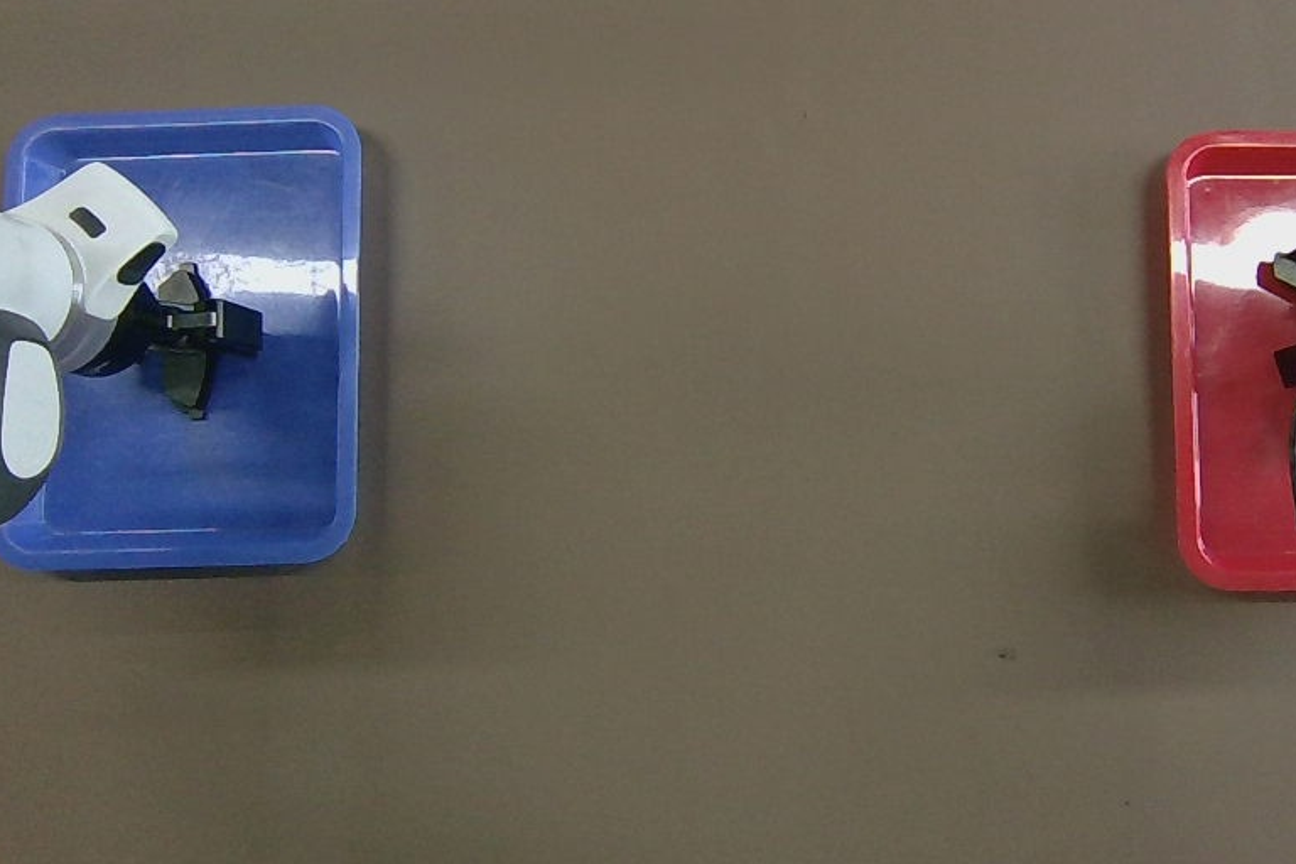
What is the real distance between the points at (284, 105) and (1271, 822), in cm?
88.3
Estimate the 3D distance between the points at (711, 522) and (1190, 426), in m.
0.35
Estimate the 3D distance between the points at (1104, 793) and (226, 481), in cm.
67.1
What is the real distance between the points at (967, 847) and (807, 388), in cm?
34.4
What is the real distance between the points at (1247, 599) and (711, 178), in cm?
50.3
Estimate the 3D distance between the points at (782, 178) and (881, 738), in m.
0.42
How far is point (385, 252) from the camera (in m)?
0.87
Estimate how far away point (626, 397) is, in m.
0.85
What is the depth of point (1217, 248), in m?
0.87
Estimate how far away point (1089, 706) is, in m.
0.83
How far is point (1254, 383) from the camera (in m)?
0.85
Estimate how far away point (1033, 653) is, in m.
0.84
